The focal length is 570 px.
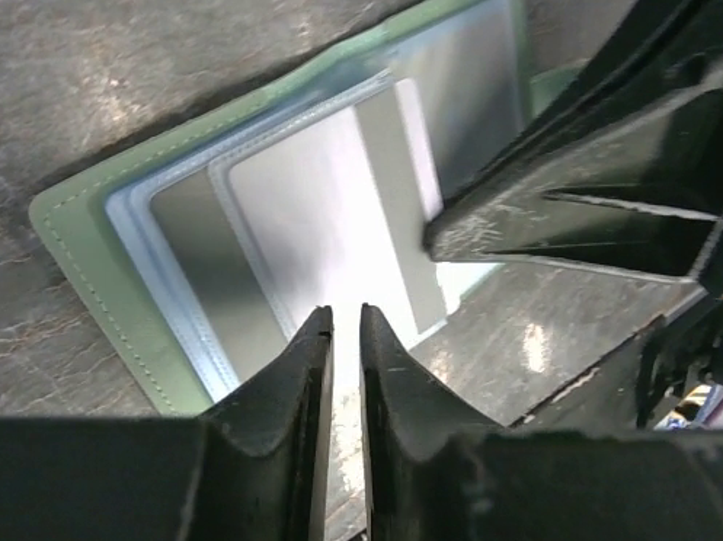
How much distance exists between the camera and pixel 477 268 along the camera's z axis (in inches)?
8.21

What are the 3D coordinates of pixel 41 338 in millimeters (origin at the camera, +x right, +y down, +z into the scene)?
(-72, 15, 127)

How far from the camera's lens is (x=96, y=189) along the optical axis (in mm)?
120

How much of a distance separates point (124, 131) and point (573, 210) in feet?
0.404

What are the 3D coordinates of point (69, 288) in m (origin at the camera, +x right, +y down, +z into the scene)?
(-0.066, 0.004, 0.128)

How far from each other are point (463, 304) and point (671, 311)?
0.730ft

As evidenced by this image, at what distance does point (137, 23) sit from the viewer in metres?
0.118

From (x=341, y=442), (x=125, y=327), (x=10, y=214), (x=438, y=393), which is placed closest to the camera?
(x=438, y=393)

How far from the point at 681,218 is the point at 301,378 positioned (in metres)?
0.134

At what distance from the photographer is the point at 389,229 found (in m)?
0.164

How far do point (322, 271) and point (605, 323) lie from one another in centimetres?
21.7

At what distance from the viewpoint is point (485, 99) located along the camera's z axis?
7.25 inches

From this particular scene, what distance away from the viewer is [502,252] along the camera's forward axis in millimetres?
174

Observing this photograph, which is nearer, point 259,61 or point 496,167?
point 259,61

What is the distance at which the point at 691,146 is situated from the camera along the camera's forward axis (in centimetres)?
15.8

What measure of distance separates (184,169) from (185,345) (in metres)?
0.045

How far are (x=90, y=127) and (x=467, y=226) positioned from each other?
0.332 ft

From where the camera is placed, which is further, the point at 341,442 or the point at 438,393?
the point at 341,442

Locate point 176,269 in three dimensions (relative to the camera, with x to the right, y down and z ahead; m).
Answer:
(-0.044, 0.000, 0.134)

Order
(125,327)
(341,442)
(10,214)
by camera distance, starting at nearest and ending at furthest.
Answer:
1. (10,214)
2. (125,327)
3. (341,442)

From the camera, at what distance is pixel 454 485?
3.3 cm

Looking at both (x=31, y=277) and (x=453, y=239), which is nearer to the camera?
(x=31, y=277)

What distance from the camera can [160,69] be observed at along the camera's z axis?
0.408 ft
